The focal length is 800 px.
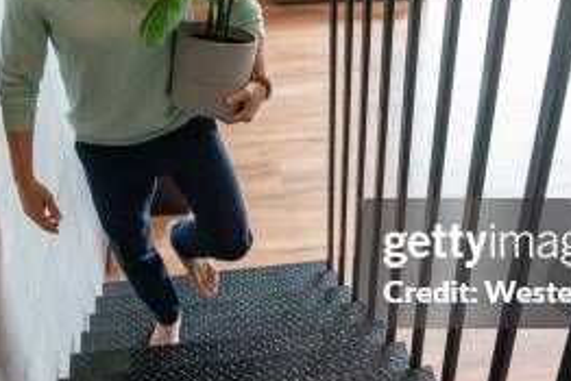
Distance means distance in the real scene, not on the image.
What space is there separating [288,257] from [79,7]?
1.99 metres

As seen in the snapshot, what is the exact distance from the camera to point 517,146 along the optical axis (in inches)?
161

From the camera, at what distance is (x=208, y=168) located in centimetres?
218

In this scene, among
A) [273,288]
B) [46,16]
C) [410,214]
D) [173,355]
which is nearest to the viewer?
[46,16]

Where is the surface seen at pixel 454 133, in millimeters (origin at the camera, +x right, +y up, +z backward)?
(876, 302, -4223)

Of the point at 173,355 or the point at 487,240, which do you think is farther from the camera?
the point at 487,240

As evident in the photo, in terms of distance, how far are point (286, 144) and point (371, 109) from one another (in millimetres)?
644

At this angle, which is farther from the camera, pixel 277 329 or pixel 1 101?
pixel 277 329

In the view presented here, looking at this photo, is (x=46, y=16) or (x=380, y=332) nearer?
(x=46, y=16)

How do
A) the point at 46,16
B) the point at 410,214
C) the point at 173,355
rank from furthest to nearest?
the point at 410,214
the point at 173,355
the point at 46,16

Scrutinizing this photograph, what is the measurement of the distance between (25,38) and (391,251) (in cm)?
111

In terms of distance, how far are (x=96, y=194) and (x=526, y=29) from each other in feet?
11.6

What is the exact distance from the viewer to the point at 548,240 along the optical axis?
6.39 ft

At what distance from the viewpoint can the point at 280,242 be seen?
3607 millimetres

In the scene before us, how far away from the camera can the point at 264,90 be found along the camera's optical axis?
208cm

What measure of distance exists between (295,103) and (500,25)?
3.24m

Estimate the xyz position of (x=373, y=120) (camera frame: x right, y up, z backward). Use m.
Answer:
(0.48, 0.39, -4.44)

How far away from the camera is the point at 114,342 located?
2.69 metres

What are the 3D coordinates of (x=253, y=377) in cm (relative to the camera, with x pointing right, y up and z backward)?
(-9, -51, -224)

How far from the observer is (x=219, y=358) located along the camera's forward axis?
2.34m

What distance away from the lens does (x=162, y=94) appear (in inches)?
77.7

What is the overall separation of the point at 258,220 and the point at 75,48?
199 cm

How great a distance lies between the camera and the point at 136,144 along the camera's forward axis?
6.68 ft
